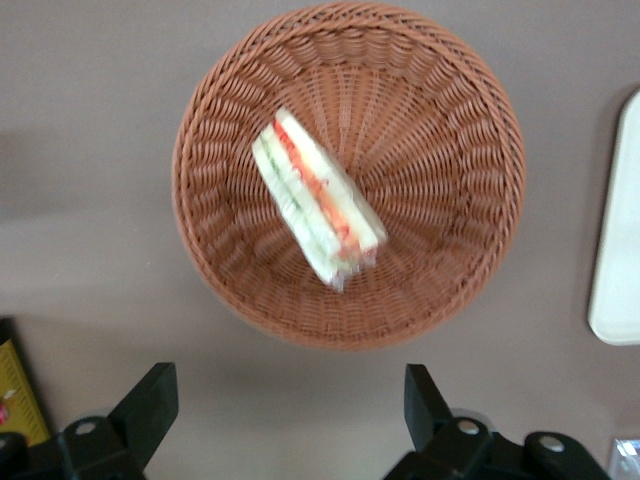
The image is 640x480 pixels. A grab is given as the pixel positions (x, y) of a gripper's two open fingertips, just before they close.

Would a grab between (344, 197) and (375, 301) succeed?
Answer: No

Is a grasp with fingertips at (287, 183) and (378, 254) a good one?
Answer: Yes

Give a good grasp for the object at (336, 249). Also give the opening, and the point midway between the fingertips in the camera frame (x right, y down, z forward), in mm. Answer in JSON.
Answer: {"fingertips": [[295, 250], [366, 193]], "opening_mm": 67, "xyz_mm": [5, -16, 282]}

